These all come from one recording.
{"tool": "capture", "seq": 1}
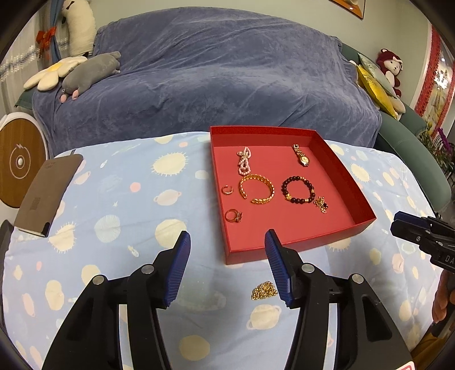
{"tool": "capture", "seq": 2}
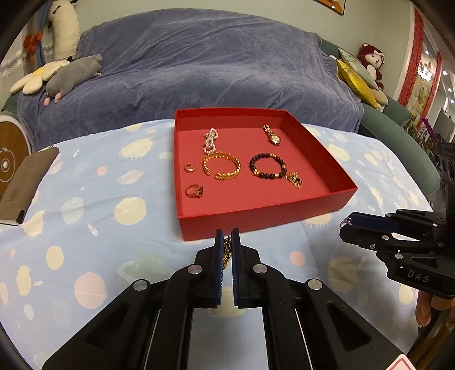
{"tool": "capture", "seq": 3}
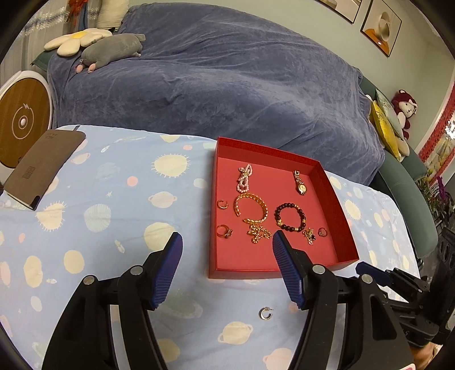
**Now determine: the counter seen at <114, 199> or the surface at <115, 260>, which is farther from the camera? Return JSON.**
{"answer": "counter seen at <114, 199>"}

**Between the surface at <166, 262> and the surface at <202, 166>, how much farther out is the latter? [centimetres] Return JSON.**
{"answer_cm": 23.9}

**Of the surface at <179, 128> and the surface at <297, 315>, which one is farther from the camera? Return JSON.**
{"answer": "surface at <179, 128>"}

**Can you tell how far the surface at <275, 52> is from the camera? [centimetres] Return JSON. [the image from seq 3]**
{"answer_cm": 86.5}

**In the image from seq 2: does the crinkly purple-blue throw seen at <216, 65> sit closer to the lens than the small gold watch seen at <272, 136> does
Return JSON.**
{"answer": false}

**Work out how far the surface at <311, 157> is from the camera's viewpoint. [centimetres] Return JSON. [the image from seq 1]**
{"answer_cm": 36.4}

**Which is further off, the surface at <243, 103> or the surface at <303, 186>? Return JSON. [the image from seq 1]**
{"answer": "surface at <243, 103>"}

